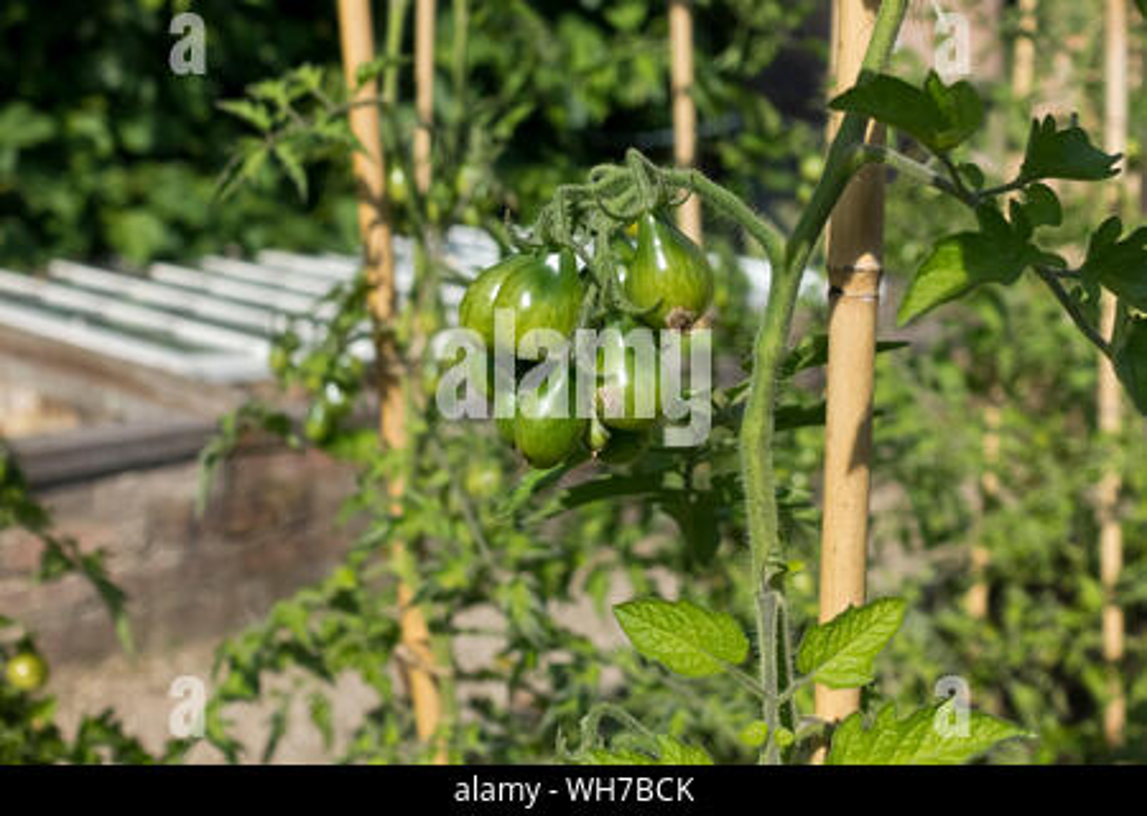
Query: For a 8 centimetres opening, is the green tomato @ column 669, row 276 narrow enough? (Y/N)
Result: Y
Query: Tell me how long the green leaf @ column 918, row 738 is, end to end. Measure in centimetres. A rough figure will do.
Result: I make the green leaf @ column 918, row 738 about 8 centimetres.
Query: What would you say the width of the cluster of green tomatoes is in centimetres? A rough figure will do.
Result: I'd estimate 11 centimetres.
